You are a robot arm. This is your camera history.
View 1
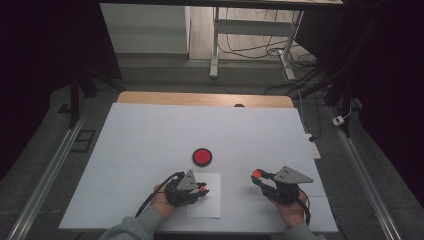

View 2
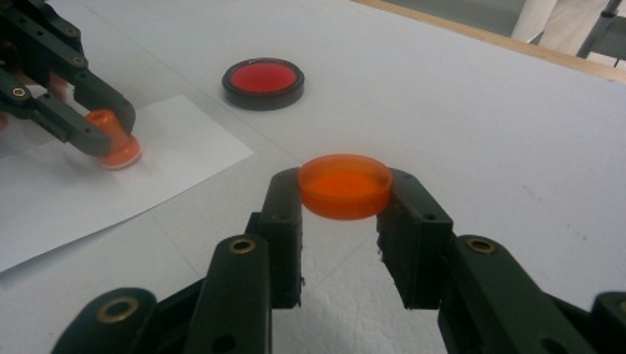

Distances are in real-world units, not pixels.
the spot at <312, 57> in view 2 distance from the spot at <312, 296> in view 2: 25.4 cm.
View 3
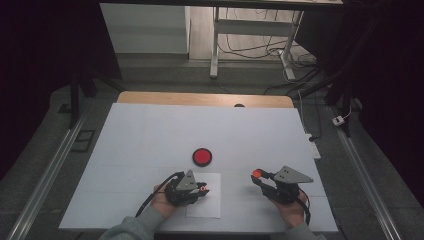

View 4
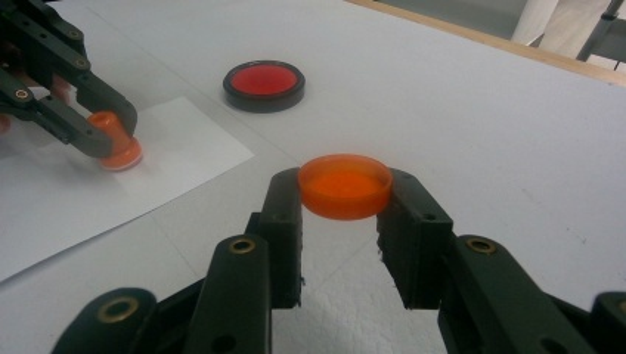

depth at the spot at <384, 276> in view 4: 15.6 cm.
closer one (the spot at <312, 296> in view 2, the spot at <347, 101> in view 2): The spot at <312, 296> in view 2.
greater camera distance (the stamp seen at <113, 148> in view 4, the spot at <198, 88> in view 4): The spot at <198, 88> in view 4.
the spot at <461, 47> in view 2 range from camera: 35.2 cm.
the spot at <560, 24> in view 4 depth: 197.0 cm.
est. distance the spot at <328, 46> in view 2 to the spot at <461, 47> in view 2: 14.7 cm.
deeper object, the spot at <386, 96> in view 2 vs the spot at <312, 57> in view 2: The spot at <312, 57> in view 2.
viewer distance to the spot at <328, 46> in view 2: 34.9 cm.
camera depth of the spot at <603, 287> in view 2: 15.3 cm.
